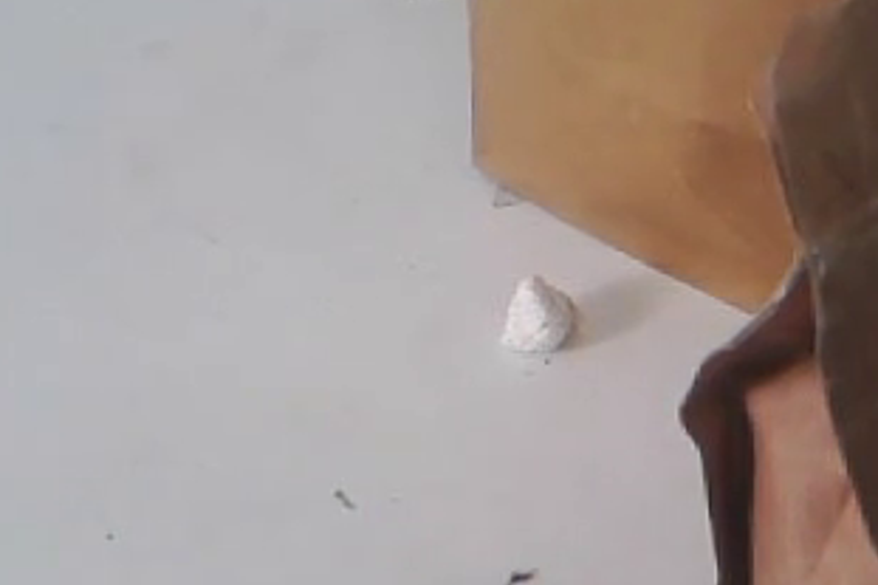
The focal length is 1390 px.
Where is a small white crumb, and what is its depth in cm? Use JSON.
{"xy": [540, 323], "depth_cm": 35.0}
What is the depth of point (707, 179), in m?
0.339
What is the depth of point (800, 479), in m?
0.167
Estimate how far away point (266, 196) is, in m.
0.429
